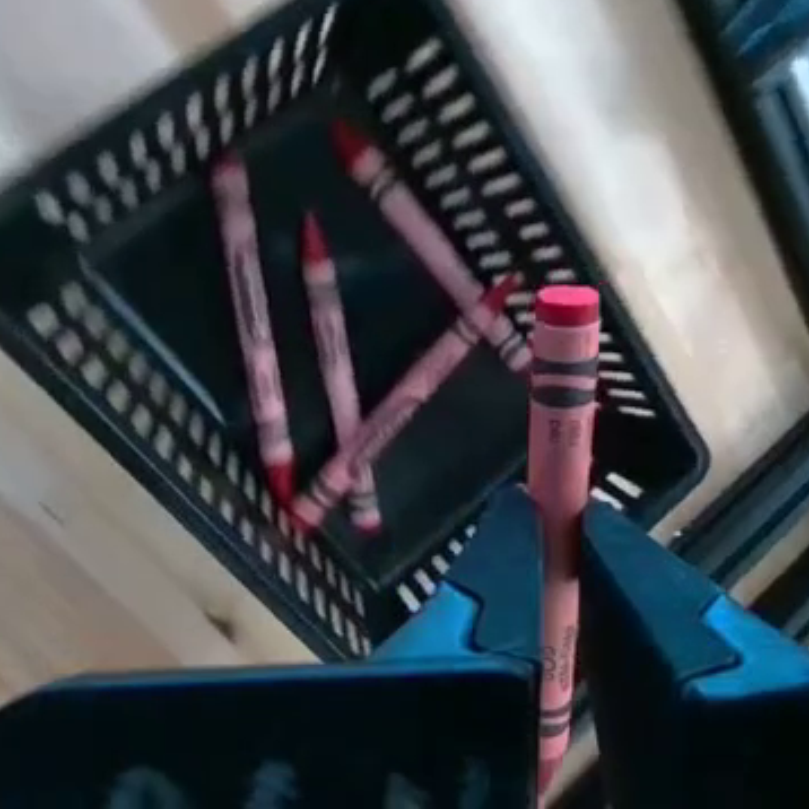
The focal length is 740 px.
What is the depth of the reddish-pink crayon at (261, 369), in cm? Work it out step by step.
Physical size ≈ 9.2 cm
Endpoints: (226, 159), (283, 500)
Size in pixels = sqrt((283 - 226)^2 + (500 - 159)^2) = 346 px
Distance = focal length * physical size / size in pixels = 740 * 9.2 / 346 = 19.7 cm
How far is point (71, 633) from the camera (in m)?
0.198
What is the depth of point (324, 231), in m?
0.202
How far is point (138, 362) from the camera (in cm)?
19.1
